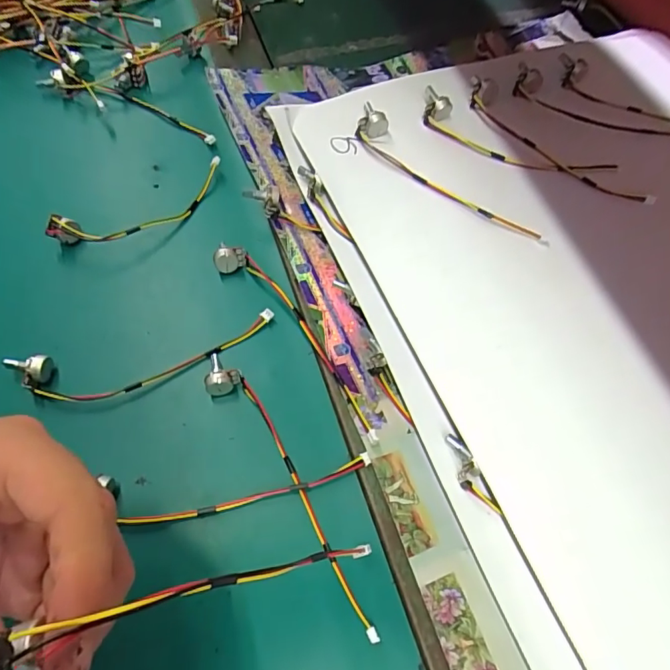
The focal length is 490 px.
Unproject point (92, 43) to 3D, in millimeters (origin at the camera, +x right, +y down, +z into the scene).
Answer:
(-222, -267, 446)

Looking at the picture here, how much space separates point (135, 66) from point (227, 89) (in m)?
0.08

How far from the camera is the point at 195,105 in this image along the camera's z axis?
1.395 ft

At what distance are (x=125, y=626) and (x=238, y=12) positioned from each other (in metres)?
0.52

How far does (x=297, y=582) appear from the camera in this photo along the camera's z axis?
0.25 m

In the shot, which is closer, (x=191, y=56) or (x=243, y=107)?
(x=243, y=107)

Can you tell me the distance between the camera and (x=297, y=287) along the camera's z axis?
0.33m

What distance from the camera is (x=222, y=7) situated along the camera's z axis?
0.48 m

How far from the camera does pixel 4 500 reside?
0.500ft

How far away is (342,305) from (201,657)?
211 mm

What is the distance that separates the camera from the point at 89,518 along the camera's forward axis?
142 millimetres

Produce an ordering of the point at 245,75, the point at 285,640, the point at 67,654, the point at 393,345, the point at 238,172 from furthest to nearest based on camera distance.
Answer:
the point at 245,75 → the point at 238,172 → the point at 393,345 → the point at 285,640 → the point at 67,654

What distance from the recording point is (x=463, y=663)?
0.23 metres

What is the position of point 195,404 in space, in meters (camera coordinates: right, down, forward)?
(-0.085, 0.043, 0.298)

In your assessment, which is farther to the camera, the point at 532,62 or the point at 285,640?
the point at 532,62

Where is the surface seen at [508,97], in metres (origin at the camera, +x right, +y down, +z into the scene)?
(0.137, -0.187, 0.383)

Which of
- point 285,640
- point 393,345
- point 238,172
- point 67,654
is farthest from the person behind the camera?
point 238,172

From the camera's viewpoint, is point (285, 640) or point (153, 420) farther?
point (153, 420)

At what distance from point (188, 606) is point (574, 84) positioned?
0.46 metres

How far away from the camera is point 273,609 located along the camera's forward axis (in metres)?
0.25

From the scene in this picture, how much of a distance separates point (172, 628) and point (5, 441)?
0.14 m

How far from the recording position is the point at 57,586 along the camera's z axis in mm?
132

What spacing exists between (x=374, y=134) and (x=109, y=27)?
30.8 cm
